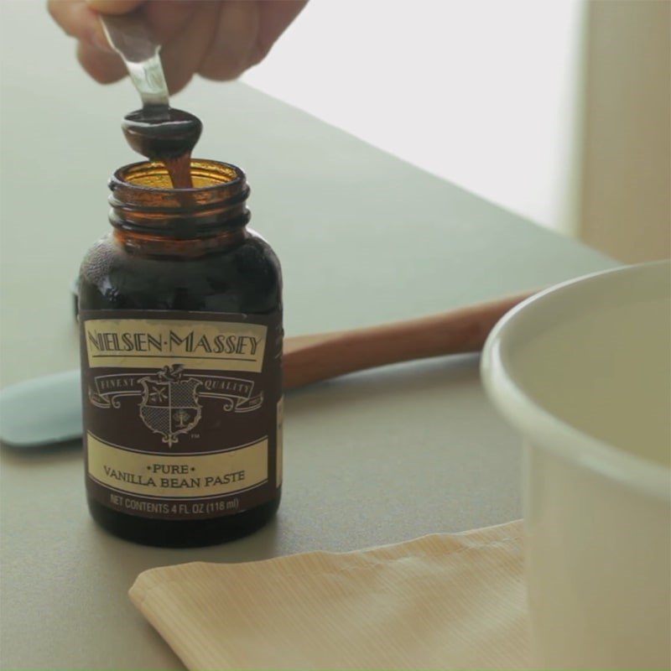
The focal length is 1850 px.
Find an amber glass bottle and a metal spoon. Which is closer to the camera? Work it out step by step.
Amber glass bottle: pixel (183, 361), depth ≈ 51.1 cm
Metal spoon: pixel (153, 92), depth ≈ 56.5 cm
Comparison: 51.1 < 56.5
Closer to the camera: amber glass bottle
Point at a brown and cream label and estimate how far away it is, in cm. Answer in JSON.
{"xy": [182, 411], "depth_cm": 51.4}
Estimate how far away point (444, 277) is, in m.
0.777
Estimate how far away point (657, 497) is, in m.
0.362
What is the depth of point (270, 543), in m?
0.542
